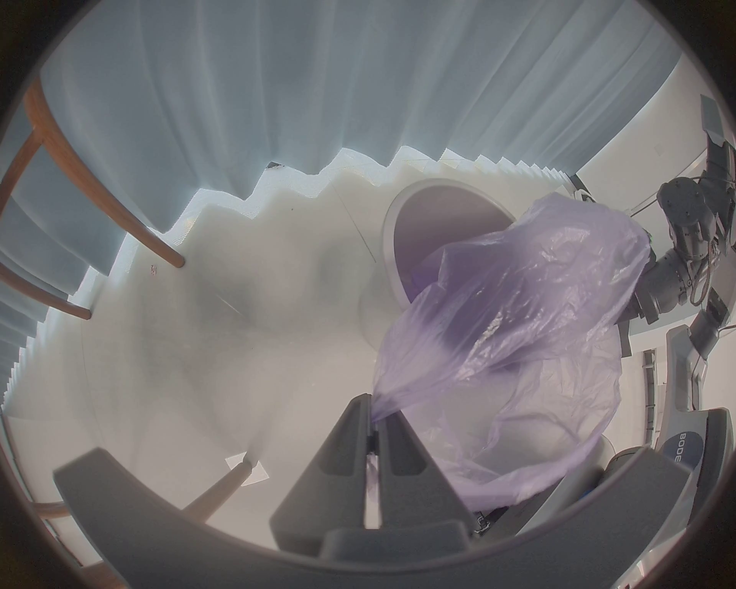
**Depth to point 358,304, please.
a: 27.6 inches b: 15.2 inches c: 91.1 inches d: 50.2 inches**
b

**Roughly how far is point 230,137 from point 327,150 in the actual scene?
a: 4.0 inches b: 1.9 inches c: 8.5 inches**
c

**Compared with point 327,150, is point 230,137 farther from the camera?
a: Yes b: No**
b

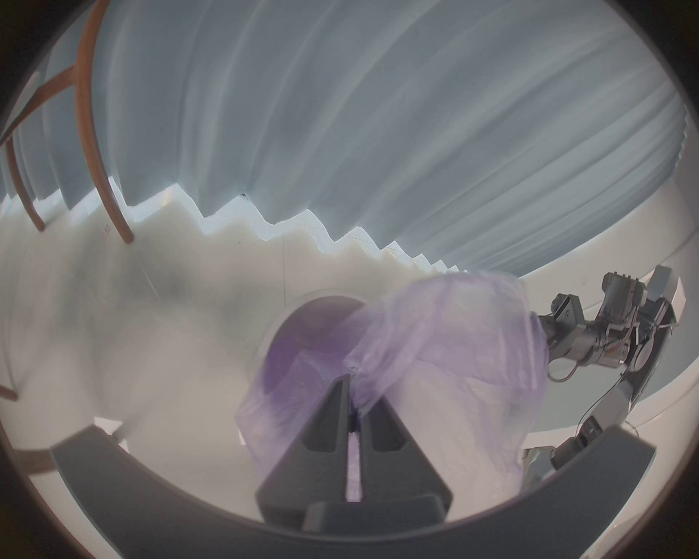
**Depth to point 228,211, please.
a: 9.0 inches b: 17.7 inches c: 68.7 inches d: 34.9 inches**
b

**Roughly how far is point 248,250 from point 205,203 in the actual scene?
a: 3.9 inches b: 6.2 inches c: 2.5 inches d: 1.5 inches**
b

